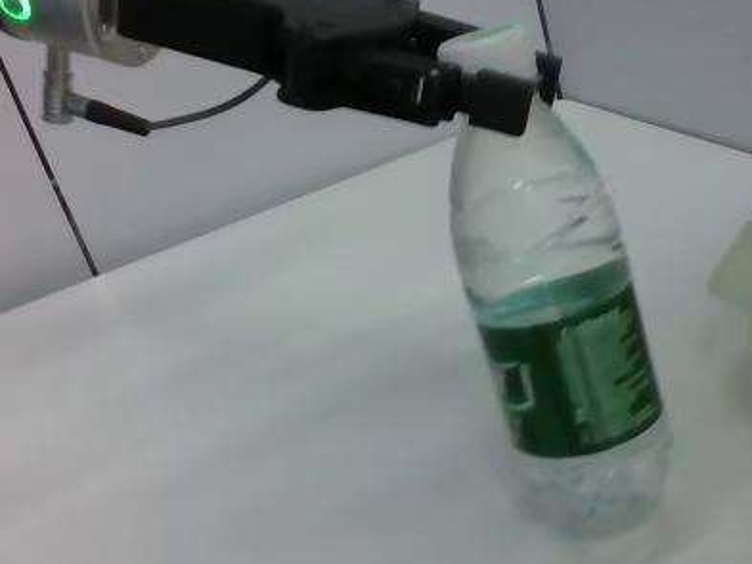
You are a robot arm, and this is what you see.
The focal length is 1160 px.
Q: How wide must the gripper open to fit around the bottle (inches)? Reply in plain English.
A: The real width of the bottle is roughly 2.4 inches.
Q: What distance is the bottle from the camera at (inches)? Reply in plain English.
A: From where the picture was taken, the bottle is about 16.4 inches away.
